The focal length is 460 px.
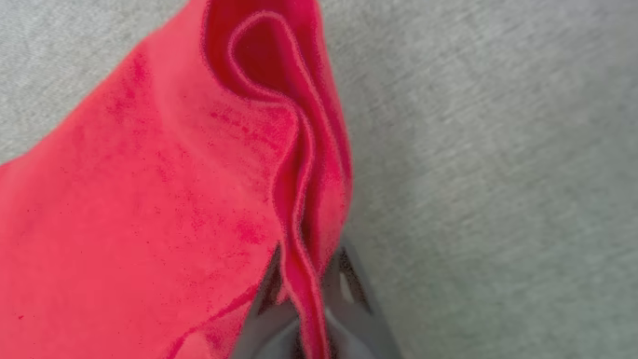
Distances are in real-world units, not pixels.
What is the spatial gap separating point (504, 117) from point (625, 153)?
0.093 feet

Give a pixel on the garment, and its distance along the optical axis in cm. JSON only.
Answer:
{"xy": [87, 306], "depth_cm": 14.5}

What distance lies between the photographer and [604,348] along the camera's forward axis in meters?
0.106

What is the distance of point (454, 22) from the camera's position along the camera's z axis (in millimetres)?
123

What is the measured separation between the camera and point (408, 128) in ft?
0.409

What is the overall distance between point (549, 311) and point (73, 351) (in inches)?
5.79

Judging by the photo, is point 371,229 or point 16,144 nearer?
point 371,229

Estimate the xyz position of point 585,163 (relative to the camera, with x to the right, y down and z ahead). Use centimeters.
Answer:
(6.3, -0.4, 11.0)

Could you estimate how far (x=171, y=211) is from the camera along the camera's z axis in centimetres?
13.1

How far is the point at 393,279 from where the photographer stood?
124mm

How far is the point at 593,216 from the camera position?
0.109 meters

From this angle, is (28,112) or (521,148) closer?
(521,148)

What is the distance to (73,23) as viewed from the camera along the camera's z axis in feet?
0.562

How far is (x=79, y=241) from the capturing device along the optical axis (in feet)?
0.475

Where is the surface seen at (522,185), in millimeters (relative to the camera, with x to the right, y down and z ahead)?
(51, 1, 114)

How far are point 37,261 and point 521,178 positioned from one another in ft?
0.503

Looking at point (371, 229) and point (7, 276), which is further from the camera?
point (7, 276)

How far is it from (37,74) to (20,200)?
5.4cm
